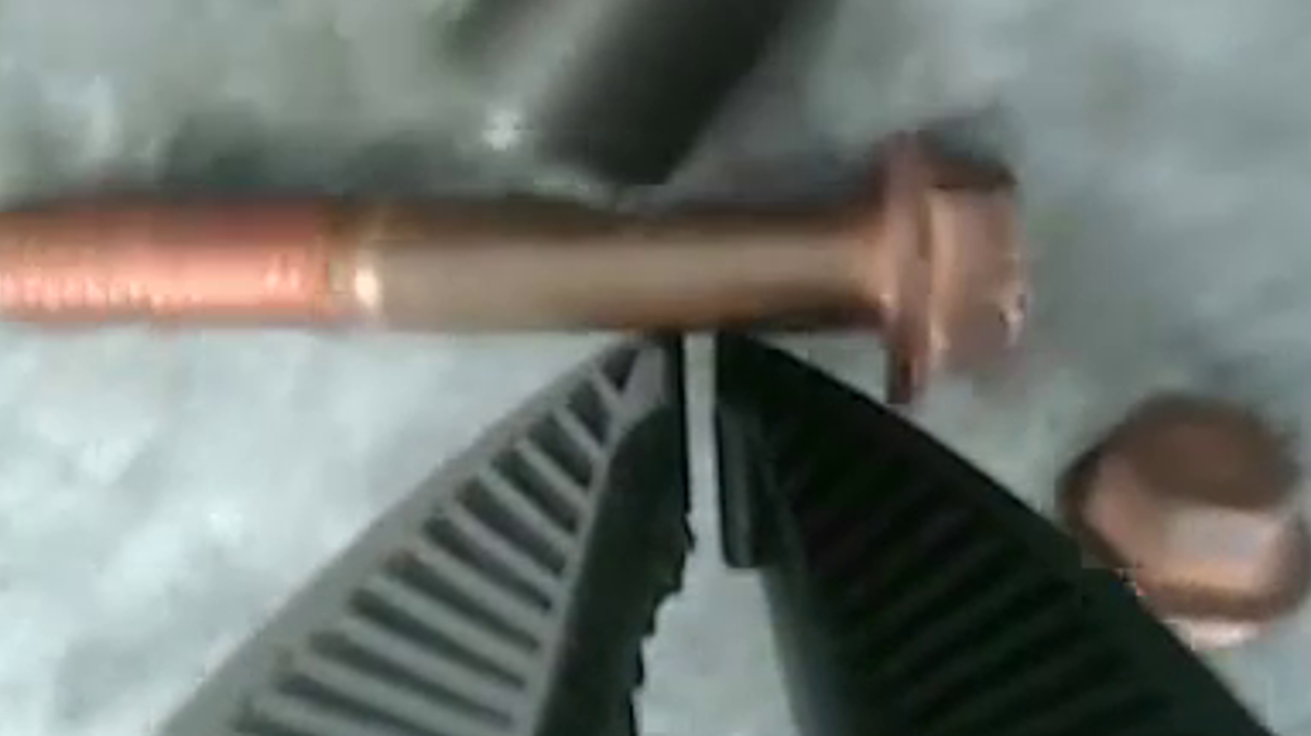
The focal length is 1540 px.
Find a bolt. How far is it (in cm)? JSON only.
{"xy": [525, 261], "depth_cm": 11.6}
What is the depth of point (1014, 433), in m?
0.12
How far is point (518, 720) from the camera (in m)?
0.09
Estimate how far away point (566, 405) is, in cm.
11.4
